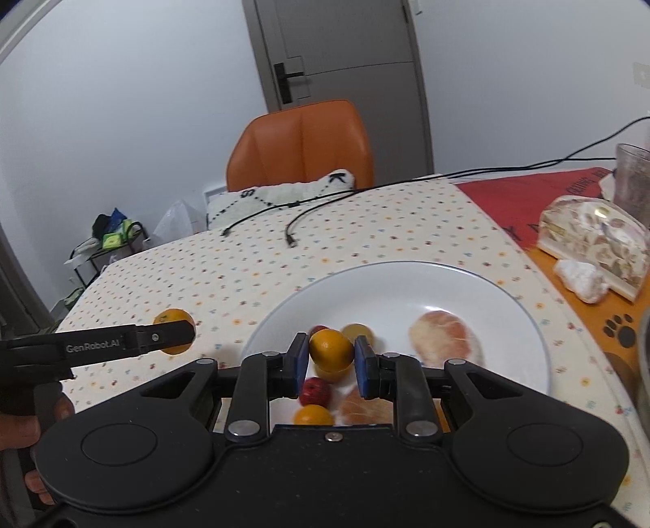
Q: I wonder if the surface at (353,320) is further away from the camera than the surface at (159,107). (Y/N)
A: N
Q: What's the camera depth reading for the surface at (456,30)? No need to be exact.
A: 91 cm
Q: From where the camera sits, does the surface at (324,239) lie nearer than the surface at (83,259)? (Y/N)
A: Y
